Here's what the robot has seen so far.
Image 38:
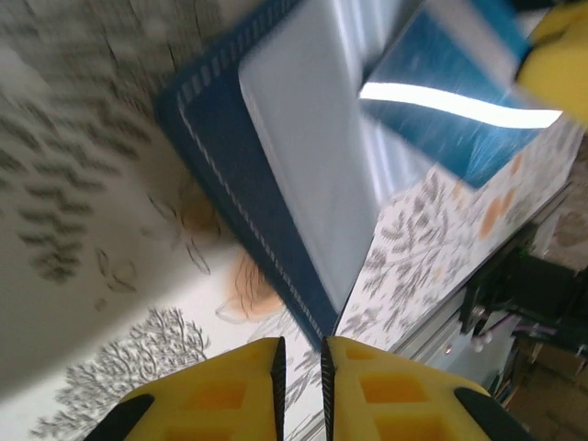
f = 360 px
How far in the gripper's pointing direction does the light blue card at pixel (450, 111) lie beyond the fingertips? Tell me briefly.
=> The light blue card at pixel (450, 111): 7.1 cm.
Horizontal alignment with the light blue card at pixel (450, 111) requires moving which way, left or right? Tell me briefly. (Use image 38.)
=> Right, no doubt.
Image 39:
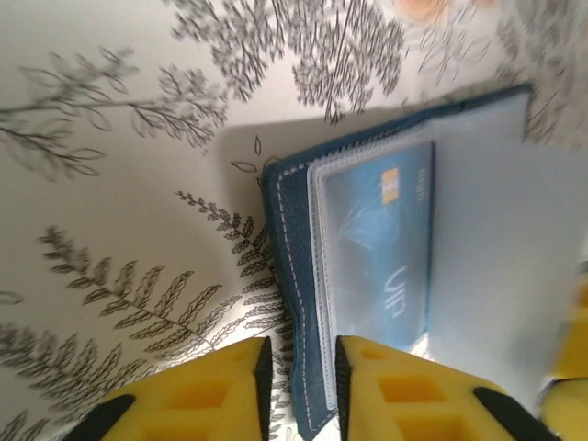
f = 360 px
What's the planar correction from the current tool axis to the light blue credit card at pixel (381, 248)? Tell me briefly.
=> 2.5 cm to the right and 1.3 cm up, then it's aligned.
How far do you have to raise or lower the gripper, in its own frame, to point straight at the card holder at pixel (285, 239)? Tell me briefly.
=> 2.6 cm up.
